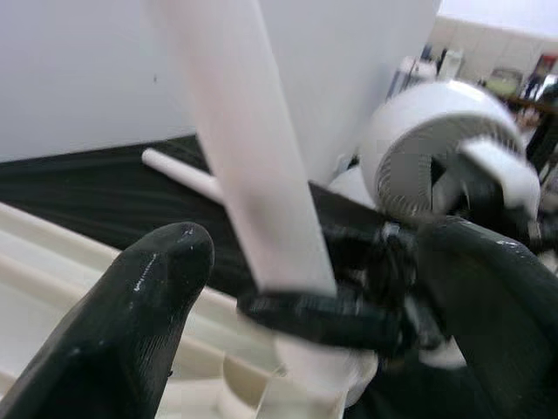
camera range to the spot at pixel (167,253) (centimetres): 7
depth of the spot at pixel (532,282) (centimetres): 6
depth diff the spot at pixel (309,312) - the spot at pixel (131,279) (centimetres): 7
